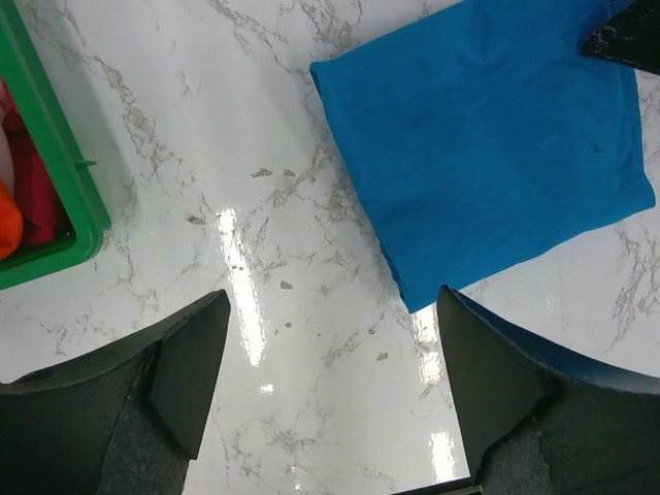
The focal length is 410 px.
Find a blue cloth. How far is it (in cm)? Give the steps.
Location: (489, 141)
Endpoints: (356, 190), (635, 75)
Apparent size = √((635 − 356)² + (190 − 75)²) = 302 px
True size ≈ 24.3 cm
Distance from the camera = focal length × true size / apparent size = 410 × 24.3 / 302 = 33.0 cm
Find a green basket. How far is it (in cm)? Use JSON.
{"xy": [22, 69], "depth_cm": 23.4}
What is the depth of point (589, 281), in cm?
35.8
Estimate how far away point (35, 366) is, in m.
0.32
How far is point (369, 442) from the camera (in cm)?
36.3
